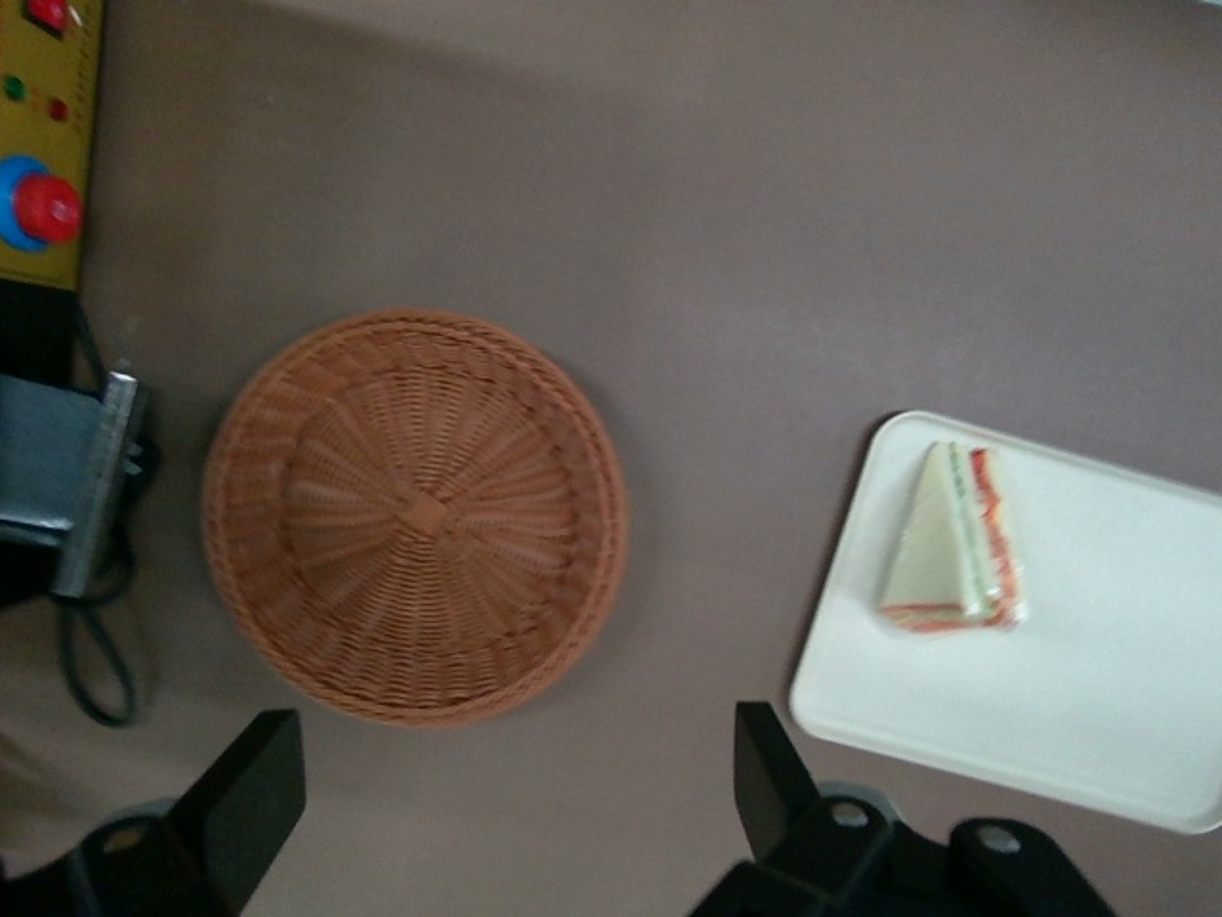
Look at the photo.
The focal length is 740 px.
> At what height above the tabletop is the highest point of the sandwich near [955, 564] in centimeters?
Approximately 10.4 centimeters
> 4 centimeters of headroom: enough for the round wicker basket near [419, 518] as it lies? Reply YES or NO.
NO
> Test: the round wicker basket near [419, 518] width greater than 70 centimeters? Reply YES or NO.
NO
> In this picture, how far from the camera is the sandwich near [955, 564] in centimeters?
Approximately 50.1 centimeters
